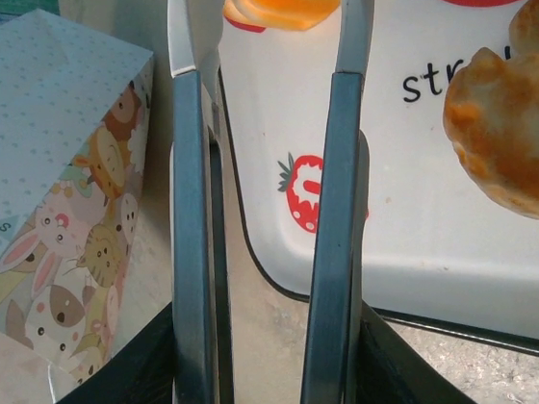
(1) Does the strawberry-print tray at (449, 257) come after or before the image centre in a left-to-right scan?
Solution: after
(2) Would turning the camera to the right make the strawberry-print tray at (449, 257) drift toward the edge of the frame?
Solution: no
